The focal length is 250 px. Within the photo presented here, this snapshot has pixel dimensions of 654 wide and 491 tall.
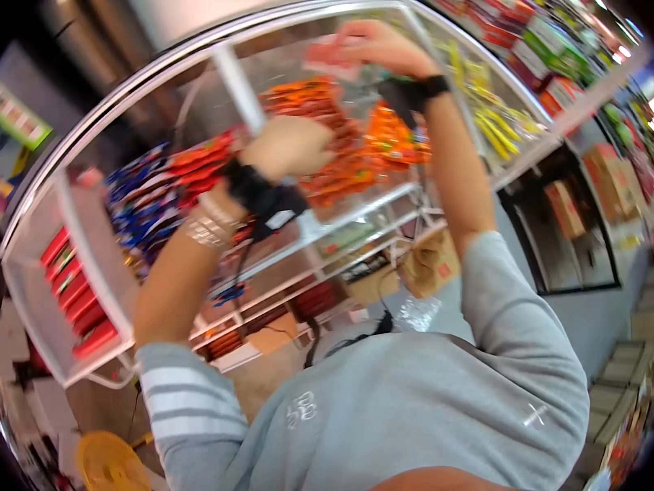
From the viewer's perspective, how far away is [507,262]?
236 mm

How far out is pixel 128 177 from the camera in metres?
0.310

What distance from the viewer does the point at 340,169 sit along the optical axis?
1.322 ft

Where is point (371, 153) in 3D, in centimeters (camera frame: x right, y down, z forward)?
(7.1, -14.9, 38.2)

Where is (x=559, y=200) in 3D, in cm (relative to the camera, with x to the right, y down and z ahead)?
(130.9, -26.9, 94.4)

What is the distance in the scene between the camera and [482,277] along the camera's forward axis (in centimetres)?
24.3

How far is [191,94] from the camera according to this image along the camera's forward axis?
0.315 m

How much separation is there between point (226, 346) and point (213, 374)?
80.8 cm

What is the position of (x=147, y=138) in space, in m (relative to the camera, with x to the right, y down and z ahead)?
(-0.336, -0.204, 0.351)

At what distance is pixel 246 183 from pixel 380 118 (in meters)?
0.315

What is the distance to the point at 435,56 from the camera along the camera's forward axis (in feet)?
0.943

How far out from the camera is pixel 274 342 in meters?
1.148

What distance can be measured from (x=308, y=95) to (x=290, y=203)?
0.212 metres

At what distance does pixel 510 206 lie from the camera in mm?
1371

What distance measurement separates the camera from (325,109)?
361mm
